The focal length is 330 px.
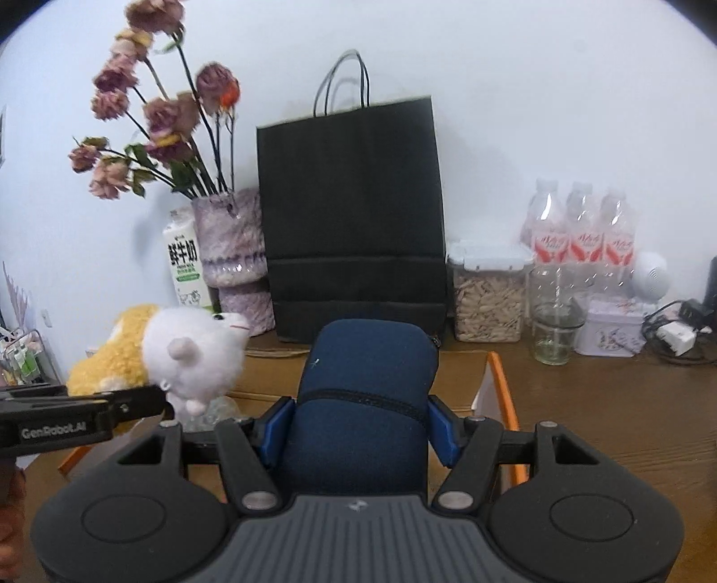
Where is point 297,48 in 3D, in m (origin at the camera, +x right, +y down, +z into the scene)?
(-0.104, -0.466, 0.414)

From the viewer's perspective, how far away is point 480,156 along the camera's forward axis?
0.432 metres

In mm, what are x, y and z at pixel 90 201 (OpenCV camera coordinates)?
(-767, -350, 670)

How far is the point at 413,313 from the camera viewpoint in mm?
439

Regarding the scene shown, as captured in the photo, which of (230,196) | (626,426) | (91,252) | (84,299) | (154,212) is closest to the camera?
(626,426)

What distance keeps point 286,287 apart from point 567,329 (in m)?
0.396

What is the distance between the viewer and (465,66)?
37.2cm

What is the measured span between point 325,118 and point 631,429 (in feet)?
1.671

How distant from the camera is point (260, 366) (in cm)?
35.2

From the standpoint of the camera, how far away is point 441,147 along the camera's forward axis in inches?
17.45

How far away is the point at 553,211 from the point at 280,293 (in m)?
0.419

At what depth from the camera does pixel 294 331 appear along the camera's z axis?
0.503m

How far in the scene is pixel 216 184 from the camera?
44.8 cm

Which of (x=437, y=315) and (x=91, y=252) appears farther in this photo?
(x=91, y=252)

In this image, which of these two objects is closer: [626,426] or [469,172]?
[626,426]

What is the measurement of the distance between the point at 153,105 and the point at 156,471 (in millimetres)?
458

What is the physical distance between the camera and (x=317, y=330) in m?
0.490

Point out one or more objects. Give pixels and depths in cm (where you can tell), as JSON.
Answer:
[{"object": "dark blue zipped pouch", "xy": [366, 403], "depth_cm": 11.4}, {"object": "empty glass", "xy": [553, 318]}, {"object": "plush animal", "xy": [188, 353], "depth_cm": 16.0}, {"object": "small tin", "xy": [612, 329], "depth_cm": 35.1}]
